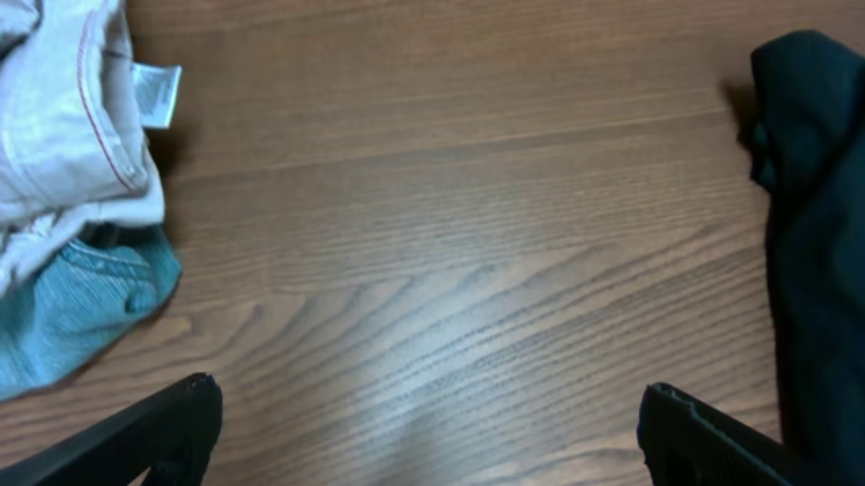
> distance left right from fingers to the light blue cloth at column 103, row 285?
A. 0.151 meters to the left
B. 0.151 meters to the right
A. 0.151 meters to the left
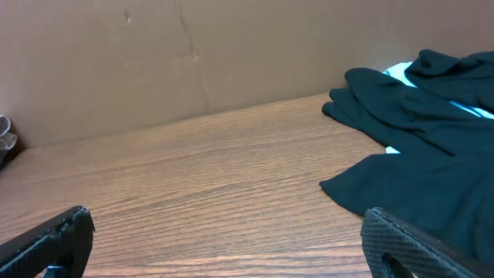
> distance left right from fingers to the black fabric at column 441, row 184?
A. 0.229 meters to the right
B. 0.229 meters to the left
A. 0.229 meters to the right
